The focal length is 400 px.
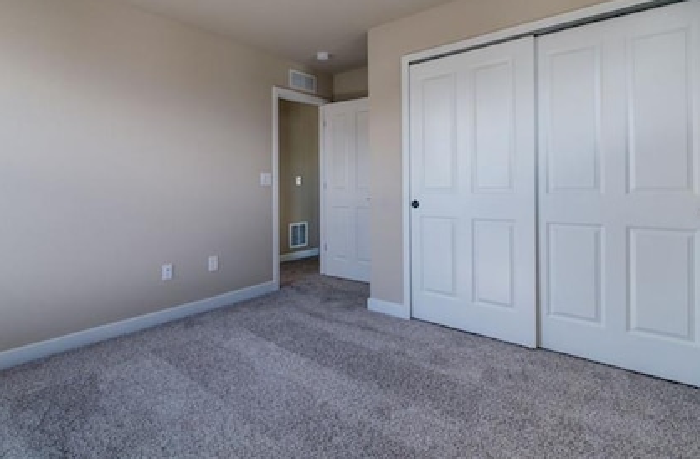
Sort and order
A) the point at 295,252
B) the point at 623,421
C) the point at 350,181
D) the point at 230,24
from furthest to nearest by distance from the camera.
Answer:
the point at 295,252 > the point at 350,181 > the point at 230,24 > the point at 623,421

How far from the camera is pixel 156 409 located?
197 centimetres

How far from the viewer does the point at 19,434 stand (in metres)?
1.76

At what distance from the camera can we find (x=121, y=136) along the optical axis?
109 inches

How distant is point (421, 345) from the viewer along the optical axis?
2771 mm

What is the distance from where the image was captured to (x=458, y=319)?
307 cm

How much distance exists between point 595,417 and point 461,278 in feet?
3.93

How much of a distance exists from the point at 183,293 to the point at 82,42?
2016mm

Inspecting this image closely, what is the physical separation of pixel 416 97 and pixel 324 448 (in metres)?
2.42

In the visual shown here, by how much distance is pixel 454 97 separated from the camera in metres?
2.87

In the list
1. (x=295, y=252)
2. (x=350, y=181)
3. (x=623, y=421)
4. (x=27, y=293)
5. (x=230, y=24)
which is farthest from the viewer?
(x=295, y=252)

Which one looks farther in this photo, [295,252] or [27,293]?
[295,252]

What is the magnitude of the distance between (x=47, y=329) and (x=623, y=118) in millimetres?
3718

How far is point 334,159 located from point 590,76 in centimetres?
273

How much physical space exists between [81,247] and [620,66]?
356cm

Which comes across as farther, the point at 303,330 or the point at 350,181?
the point at 350,181

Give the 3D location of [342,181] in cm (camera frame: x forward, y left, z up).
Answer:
(453, 10, 58)

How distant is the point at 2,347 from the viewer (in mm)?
2353

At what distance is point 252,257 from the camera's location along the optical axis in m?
3.83

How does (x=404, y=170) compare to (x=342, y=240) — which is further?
(x=342, y=240)

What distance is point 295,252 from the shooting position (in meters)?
5.80

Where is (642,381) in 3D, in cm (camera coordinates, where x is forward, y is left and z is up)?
(231, -155, -78)

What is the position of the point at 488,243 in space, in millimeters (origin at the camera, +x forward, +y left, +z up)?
(2866, -960, -74)
